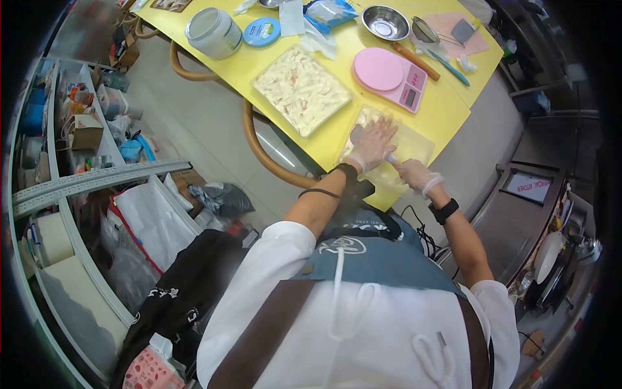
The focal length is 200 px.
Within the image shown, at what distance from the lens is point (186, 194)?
1.14 metres

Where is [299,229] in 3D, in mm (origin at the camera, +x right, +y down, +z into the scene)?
(-10, 50, 278)

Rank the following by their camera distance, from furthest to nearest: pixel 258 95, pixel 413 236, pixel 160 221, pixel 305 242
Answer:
pixel 160 221
pixel 258 95
pixel 413 236
pixel 305 242

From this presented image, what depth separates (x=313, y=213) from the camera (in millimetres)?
328

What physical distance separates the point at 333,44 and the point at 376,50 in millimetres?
126

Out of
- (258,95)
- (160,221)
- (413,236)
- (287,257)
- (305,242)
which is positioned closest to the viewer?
(287,257)

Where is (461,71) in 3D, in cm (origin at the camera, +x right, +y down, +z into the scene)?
(53.7, -42.4, 42.6)

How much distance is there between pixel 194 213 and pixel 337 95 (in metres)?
1.09

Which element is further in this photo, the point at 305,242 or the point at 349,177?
the point at 349,177

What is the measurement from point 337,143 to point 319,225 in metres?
0.27

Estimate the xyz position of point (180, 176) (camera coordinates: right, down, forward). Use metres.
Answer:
(-0.899, -0.126, 1.208)

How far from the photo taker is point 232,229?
1309 mm

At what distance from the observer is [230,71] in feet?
1.66

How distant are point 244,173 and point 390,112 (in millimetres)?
1164

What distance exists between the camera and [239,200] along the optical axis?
130.5cm

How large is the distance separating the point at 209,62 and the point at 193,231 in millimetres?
838

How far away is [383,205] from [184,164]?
1.45 metres

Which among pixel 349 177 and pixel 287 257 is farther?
pixel 349 177

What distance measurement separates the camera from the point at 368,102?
1.565 ft

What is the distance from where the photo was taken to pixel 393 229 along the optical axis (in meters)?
0.38

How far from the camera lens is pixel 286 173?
58.9cm

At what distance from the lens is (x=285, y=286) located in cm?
17.6

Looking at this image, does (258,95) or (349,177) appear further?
(258,95)
